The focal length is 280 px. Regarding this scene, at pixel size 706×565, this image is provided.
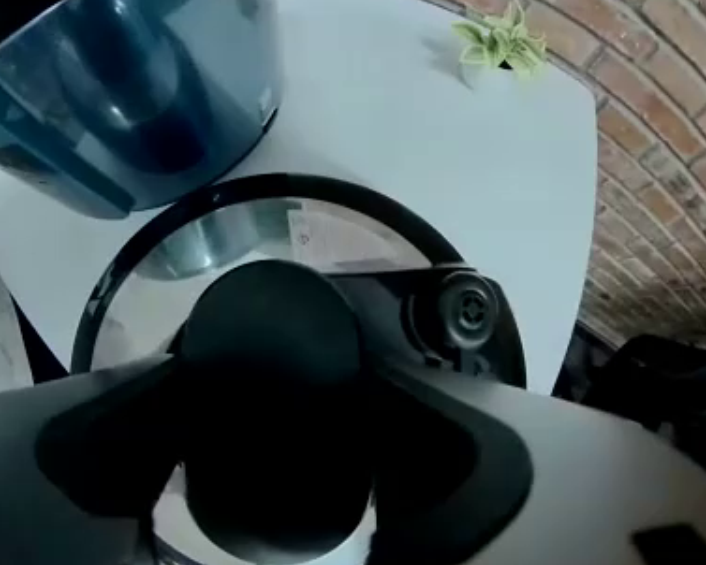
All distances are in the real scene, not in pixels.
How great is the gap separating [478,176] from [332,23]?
245 millimetres

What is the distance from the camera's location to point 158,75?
0.287 ft

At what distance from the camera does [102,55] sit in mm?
60

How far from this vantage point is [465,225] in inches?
9.22

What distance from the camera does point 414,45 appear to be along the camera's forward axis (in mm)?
262

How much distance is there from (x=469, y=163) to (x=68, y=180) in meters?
0.304

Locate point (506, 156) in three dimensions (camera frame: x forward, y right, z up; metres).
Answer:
(0.253, 0.154, 0.113)

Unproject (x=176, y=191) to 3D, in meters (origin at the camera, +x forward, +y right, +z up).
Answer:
(0.171, -0.126, 0.063)

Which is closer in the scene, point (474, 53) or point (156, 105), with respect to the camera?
point (156, 105)

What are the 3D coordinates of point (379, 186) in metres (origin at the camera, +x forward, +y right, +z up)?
(0.226, 0.023, 0.077)

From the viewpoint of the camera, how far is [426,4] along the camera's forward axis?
0.922ft

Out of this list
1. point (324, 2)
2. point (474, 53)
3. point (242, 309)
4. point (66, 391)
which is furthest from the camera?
point (324, 2)

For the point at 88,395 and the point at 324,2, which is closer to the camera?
the point at 88,395

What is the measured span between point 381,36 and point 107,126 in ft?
1.021

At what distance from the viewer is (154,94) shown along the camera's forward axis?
94 millimetres

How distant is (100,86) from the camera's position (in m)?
0.071

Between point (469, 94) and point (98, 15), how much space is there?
1.053 feet

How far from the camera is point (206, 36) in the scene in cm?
9.1

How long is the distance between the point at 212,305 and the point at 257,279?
0.061 feet

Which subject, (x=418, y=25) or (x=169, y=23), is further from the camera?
(x=418, y=25)

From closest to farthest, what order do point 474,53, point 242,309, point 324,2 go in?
point 242,309, point 474,53, point 324,2

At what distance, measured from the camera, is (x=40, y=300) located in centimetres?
17.0

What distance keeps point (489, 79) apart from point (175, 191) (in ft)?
1.140
